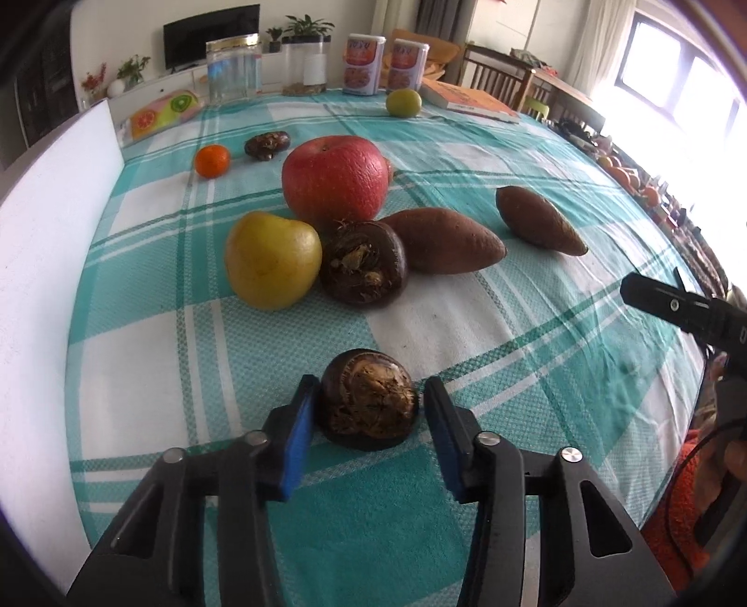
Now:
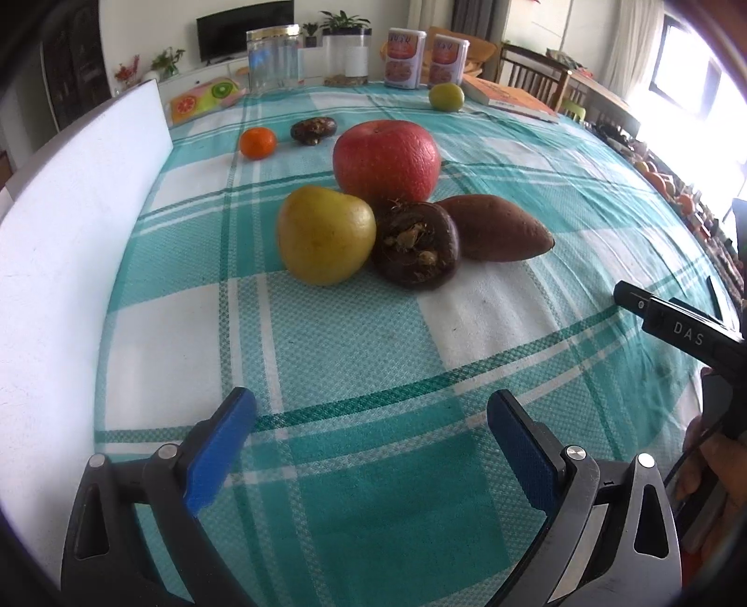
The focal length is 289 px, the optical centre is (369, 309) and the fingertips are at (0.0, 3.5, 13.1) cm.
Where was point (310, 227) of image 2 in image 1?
[253, 257]
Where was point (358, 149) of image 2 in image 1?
[304, 170]
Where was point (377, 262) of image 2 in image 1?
[325, 283]
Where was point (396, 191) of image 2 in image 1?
[342, 211]
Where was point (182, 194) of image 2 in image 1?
[139, 217]
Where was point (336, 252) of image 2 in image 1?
[282, 279]
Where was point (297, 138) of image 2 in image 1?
[251, 154]
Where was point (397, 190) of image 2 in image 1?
[343, 210]
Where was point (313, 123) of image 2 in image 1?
[266, 138]
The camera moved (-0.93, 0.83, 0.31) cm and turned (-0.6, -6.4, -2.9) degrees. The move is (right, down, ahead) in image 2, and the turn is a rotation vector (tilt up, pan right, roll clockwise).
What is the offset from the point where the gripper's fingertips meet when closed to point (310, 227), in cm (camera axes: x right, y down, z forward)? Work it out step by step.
Match in image 1: (253, 257)
Lens distortion: small
Without the rotation = (253, 257) rotated by (0.6, 6.4, 2.9) degrees = (292, 251)
Disparity in y = 251 - 227 = 24 px
Pixels from centre = 251 - 309 = -58 px
Depth = (focal length * move down - pixels from centre * move ahead) / disparity = (289 * 0.83 - (-58) * 0.31) / 24 = (239.87 - (-17.98)) / 24 = 257.85 / 24 = 10.7 cm
Right of the camera: about -2.3 cm
Down from the camera: about -3.2 cm
Offset = (right, down, depth) - fingertips = (-2.3, -3.2, 10.7) - (0.0, 3.5, 13.1) = (-2.3, -6.7, -2.4) cm
If I closed now, would that point be between the fingertips? no
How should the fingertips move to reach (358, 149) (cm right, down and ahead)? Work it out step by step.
Match in image 1: (304, 170)
Lens distortion: too large to triangulate
Estimated depth: about 13.7 cm
Right of the camera: about -0.6 cm
Down from the camera: about -8.5 cm
Offset = (right, down, depth) - fingertips = (-0.6, -8.5, 13.7) - (0.0, 3.5, 13.1) = (-0.6, -12.0, 0.6) cm
If I closed now, would that point be between the fingertips? no
